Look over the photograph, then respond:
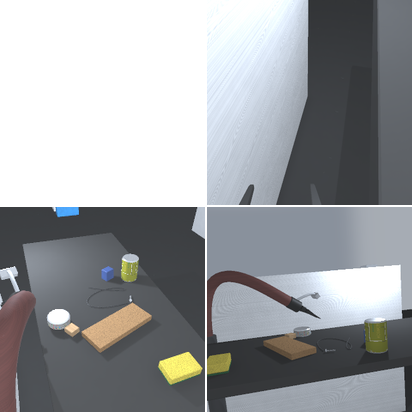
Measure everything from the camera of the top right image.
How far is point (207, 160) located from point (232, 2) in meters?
0.212

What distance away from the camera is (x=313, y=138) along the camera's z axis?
36.26 inches

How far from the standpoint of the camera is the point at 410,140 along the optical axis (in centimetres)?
17.4

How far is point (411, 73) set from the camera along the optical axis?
0.227 metres

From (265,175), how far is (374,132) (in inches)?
16.10

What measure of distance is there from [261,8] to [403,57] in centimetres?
24.6

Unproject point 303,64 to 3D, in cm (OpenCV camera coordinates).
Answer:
(-3.0, -17.7, 71.6)

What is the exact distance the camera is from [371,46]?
1.388 metres

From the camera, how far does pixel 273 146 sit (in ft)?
1.648

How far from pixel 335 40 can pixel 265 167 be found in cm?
129.2

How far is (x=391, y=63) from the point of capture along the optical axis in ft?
0.783

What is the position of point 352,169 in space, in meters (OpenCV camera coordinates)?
(0.225, 0.354, 0.832)

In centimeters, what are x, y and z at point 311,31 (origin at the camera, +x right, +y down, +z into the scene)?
(1.5, -68.9, 150.5)

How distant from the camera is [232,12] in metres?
0.194

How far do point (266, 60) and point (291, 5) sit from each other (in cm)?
19.0

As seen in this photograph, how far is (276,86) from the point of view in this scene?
410mm

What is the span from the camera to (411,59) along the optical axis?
0.243m
